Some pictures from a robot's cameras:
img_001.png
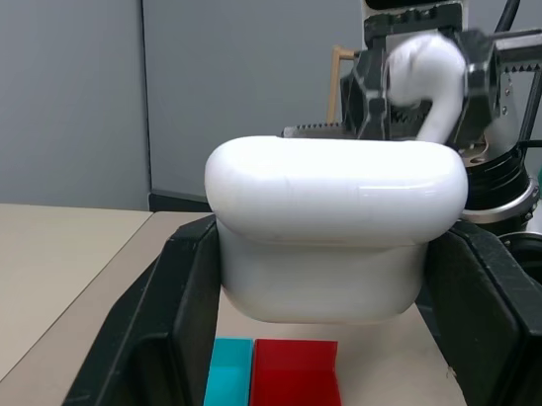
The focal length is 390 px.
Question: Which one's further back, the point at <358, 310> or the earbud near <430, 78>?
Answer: The earbud near <430, 78>

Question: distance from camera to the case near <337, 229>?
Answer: 3 in

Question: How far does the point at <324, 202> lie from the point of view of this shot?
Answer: 3 in

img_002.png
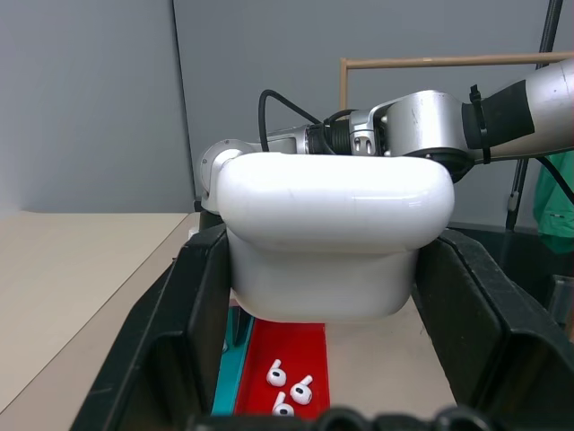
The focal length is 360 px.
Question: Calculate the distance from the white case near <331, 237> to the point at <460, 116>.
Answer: 10 in

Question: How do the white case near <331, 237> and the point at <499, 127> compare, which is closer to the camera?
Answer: The white case near <331, 237>

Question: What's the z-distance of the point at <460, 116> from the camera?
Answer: 11 in

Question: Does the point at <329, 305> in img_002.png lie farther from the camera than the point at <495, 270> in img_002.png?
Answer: Yes

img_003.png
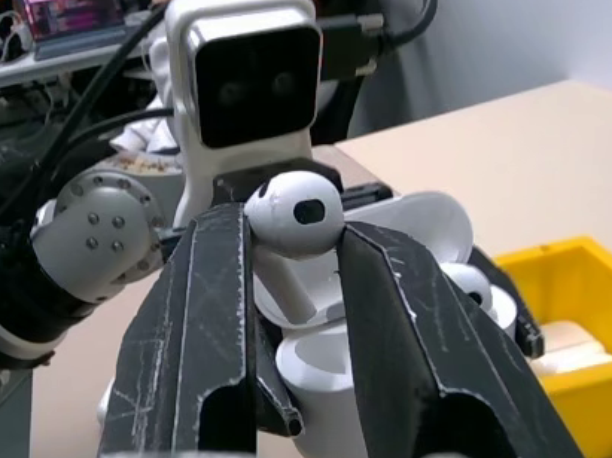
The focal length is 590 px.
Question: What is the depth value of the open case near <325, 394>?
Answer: 5 in

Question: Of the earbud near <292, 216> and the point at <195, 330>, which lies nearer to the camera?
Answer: The point at <195, 330>

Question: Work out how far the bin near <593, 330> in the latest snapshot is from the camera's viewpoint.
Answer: 15 in

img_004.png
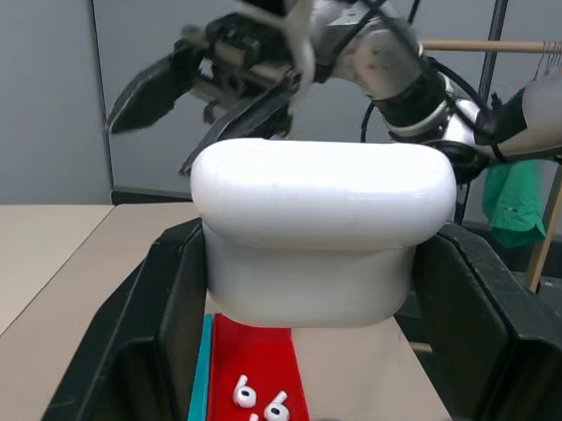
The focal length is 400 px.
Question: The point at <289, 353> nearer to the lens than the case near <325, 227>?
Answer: No

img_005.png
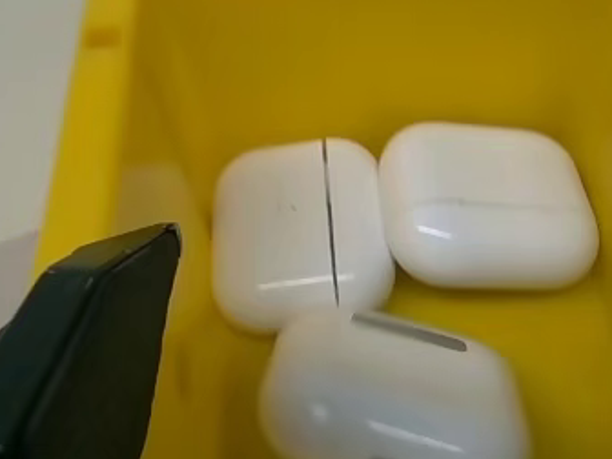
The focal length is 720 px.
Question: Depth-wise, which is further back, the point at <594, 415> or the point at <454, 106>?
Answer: The point at <454, 106>

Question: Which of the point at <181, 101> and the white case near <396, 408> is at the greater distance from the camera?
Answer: The point at <181, 101>

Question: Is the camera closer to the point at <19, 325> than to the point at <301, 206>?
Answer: Yes

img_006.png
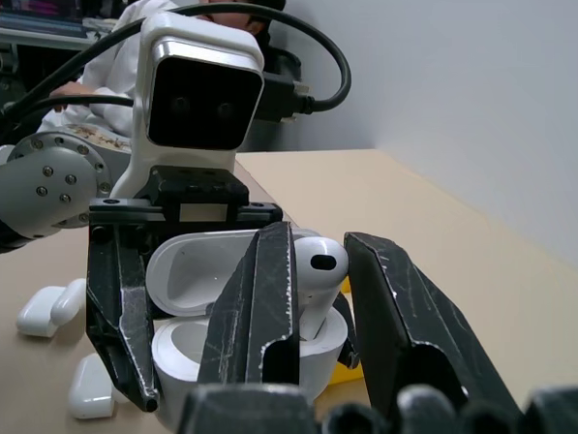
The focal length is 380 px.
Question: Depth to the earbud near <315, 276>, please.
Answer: 4 in

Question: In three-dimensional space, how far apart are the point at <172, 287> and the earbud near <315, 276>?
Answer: 2 in

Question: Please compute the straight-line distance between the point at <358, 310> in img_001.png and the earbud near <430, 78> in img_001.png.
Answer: 3 in

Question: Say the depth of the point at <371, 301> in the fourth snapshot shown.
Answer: 4 in

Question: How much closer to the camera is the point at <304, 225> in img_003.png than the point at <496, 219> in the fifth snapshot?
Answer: 2 in

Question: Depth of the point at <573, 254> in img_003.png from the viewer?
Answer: 15 in

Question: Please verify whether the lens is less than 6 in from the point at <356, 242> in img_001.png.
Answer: Yes

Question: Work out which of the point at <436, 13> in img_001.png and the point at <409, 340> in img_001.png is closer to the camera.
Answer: The point at <436, 13> in img_001.png

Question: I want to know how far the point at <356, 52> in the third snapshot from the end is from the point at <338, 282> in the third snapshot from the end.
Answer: 10 in

